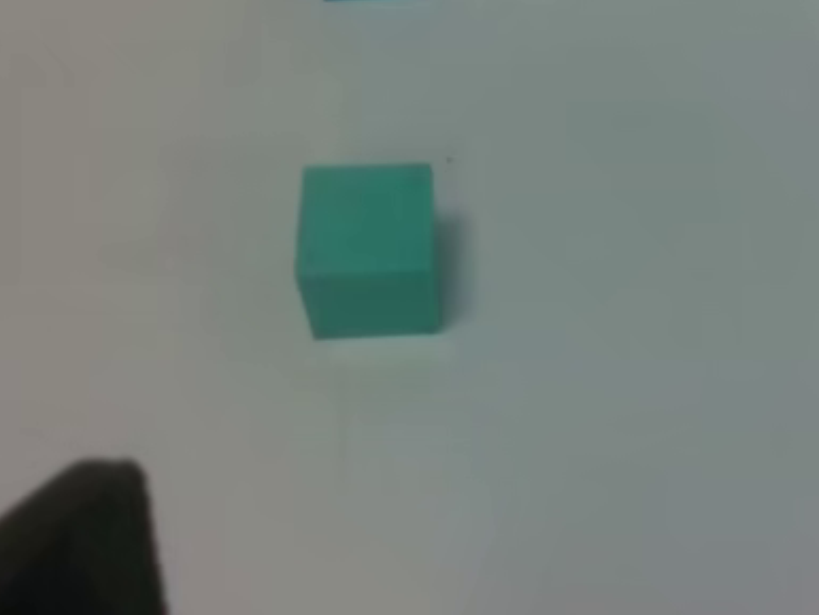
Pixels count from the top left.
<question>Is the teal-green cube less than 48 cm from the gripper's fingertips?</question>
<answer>yes</answer>
